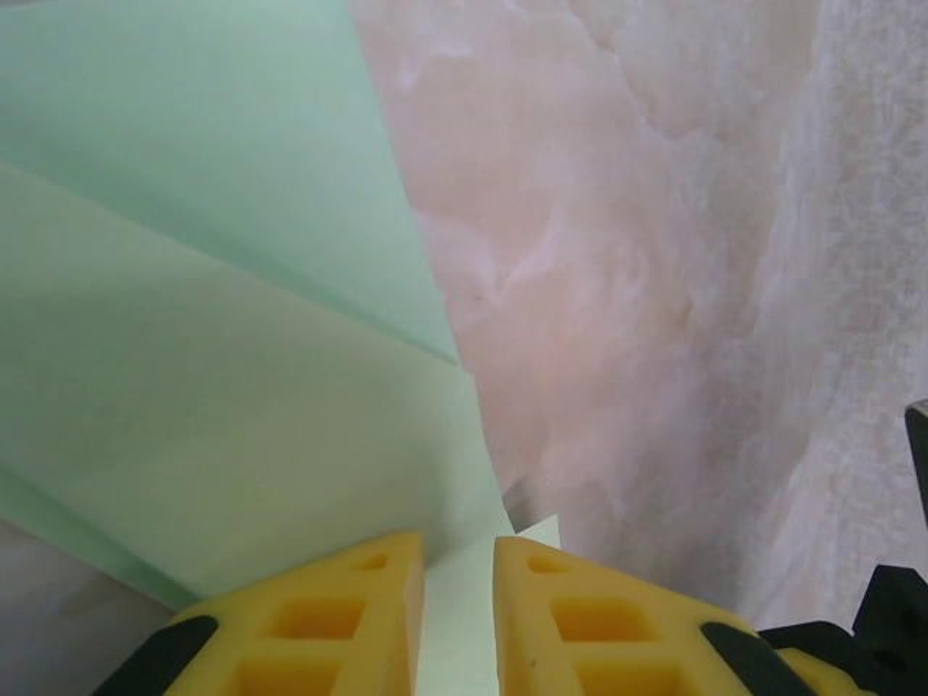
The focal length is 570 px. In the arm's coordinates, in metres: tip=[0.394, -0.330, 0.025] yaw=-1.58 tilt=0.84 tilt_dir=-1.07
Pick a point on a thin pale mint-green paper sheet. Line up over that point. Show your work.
Thin pale mint-green paper sheet: at (226, 428)
Where the gripper would land: (428, 546)
Error right in the image ≈ -0.034 m
Error up in the image ≈ 0.026 m
Image right, in the arm's axes = (cos(yaw), sin(yaw)) = (cos(-1.58), sin(-1.58)) = (-0.009, -1.000)
Image up, in the arm's axes = (-sin(yaw), cos(yaw)) = (1.000, -0.009)
Move = error right × image right + error up × image up = -0.034 × (-0.009, -1.000) + 0.026 × (1.000, -0.009) = (0.026, 0.034) m
New position = tip + move = (0.394, -0.330) + (0.026, 0.034) = (0.420, -0.296) m
Distance to move = √(0.026² + 0.034²) = 0.043 m
Lined up to begin with (within 0.02 m)? 0.043 ≥ 0.02, so no
